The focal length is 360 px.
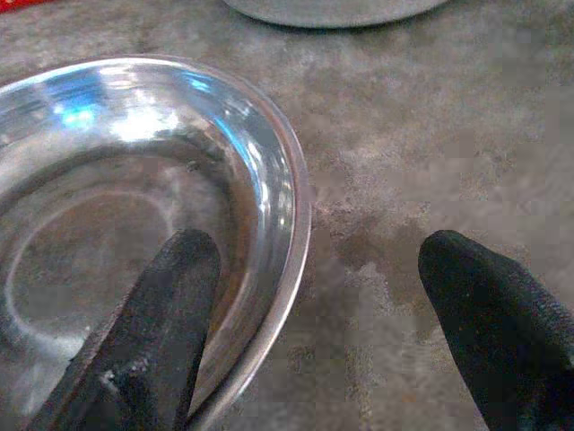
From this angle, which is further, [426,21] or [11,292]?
[426,21]

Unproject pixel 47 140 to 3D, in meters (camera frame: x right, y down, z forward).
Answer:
(-0.103, -0.033, 0.155)

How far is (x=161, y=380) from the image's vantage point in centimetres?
6.1

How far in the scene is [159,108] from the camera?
15.7 cm

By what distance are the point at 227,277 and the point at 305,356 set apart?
39 millimetres

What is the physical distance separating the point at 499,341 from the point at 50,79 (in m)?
0.178

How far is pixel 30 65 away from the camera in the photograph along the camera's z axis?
236 mm

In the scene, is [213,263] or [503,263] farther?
[213,263]

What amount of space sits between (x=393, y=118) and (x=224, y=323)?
4.74 inches

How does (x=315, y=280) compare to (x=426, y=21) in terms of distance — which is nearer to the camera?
(x=315, y=280)

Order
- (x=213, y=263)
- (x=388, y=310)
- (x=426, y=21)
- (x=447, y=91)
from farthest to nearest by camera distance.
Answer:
(x=426, y=21), (x=447, y=91), (x=388, y=310), (x=213, y=263)

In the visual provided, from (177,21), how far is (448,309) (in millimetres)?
254

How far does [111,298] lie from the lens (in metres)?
0.131

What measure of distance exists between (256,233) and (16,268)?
0.097 m

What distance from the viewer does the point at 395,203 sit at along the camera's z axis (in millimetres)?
142

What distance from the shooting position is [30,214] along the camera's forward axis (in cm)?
15.4

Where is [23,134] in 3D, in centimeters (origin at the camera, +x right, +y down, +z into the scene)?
(-11.0, -3.4, 15.1)

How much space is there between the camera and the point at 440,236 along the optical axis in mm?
92

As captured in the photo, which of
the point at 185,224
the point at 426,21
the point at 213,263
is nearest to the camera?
the point at 213,263

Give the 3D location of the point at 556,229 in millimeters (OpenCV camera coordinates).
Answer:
(98, 5, 127)

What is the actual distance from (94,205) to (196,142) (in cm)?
5.2

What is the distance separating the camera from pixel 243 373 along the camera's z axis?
0.084 meters

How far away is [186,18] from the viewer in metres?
0.249
